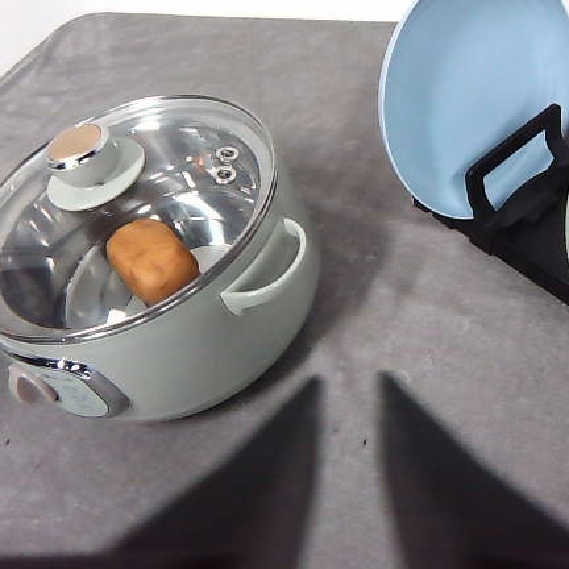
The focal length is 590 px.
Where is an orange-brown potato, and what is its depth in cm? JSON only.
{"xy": [145, 252], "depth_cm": 45.7}
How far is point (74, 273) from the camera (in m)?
0.501
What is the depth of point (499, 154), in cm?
47.8
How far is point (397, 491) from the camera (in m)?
0.096
